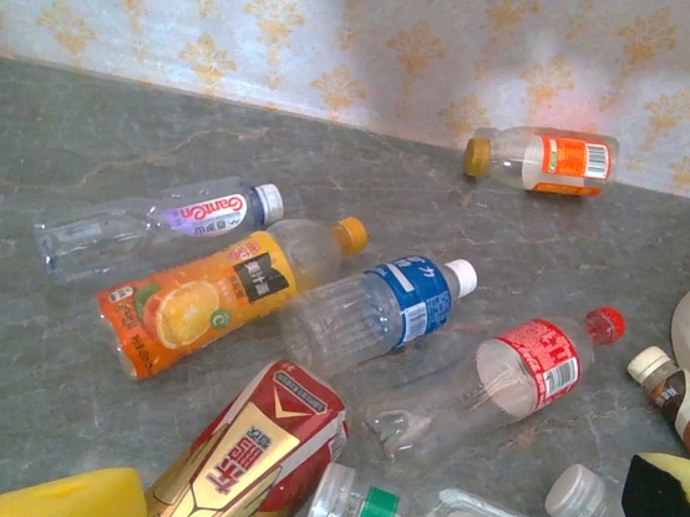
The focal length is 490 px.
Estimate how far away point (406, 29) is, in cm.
47.9
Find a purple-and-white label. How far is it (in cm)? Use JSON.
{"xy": [214, 217], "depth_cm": 37.8}
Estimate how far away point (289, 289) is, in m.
0.36
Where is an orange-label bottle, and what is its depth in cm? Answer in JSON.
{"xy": [167, 314], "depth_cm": 31.1}
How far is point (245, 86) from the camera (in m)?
0.54
